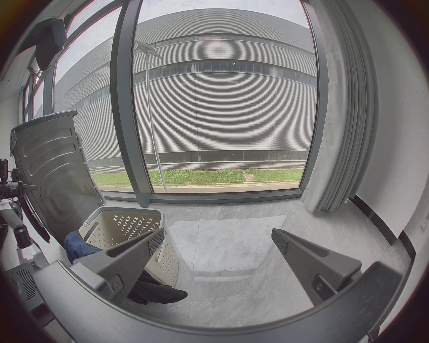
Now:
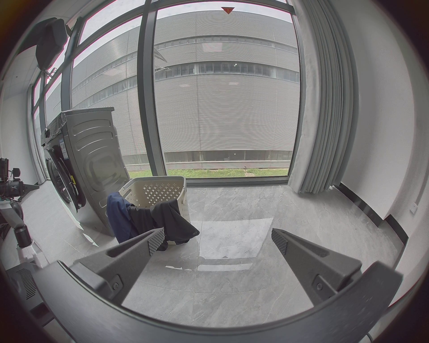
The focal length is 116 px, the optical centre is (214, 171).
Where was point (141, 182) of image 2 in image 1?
[110, 212]
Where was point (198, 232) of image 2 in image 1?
[185, 295]
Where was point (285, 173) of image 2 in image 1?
[296, 184]
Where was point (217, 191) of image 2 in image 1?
[214, 211]
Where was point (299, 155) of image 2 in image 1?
[318, 167]
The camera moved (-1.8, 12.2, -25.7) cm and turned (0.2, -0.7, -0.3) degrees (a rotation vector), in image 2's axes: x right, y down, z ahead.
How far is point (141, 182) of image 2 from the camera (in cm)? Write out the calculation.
Match in image 1: (110, 212)
Lens distortion: too large to triangulate
Estimated depth ≈ 67.7 cm
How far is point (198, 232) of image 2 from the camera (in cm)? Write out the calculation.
Match in image 1: (185, 295)
Lens distortion: too large to triangulate
Estimated depth ≈ 52.0 cm
